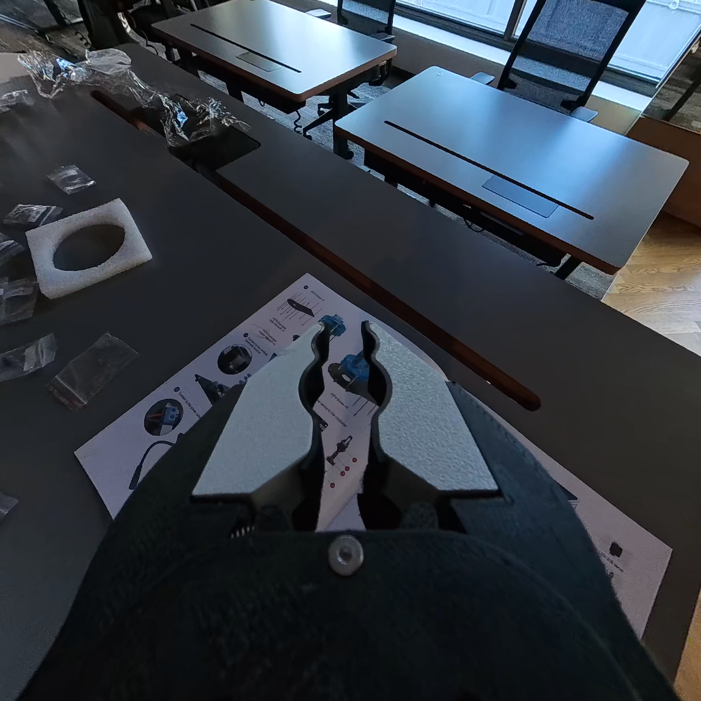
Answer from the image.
From the camera, how far is the foam square at (87, 246)? (Unit: mm)

375 millimetres.

Report the depth value at the booklet at (235, 364). (Unit: mm)

302 millimetres.

quick q: pixel (585, 546) farther from cam than pixel (207, 263)?

No.

Pick the farther one: pixel (106, 404) or pixel (699, 142).

Pixel (699, 142).

